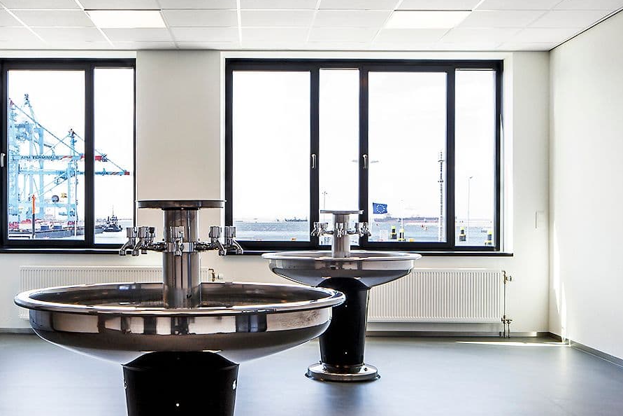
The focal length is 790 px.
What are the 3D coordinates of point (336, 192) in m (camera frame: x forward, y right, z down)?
(7.64, 0.22, -0.15)

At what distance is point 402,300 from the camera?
7.37 metres

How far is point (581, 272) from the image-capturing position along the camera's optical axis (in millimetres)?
6930

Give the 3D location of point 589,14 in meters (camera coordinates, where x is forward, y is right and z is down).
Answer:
(6.23, 2.05, -1.45)

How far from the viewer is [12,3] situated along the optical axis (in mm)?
5426

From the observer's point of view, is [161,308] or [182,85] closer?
[161,308]

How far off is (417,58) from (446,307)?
7.60 ft

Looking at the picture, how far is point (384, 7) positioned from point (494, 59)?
2193 mm

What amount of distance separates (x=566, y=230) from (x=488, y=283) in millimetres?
813

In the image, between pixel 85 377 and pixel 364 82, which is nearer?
pixel 85 377

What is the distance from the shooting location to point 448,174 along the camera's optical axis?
776 cm

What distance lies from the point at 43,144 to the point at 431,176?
12.2 feet

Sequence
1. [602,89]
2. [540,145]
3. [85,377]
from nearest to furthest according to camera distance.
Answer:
[85,377], [602,89], [540,145]

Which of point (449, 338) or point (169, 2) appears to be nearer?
point (169, 2)

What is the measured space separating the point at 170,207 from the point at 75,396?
2840 mm

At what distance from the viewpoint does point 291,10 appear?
5.90m

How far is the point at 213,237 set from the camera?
231 centimetres

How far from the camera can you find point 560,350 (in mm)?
6887

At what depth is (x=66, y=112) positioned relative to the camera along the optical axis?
7.28 meters

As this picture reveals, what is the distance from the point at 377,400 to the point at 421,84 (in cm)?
381

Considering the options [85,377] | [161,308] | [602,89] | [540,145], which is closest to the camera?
[161,308]

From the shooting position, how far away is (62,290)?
2.38m

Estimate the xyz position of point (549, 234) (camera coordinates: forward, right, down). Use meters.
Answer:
(7.62, 2.14, 0.23)
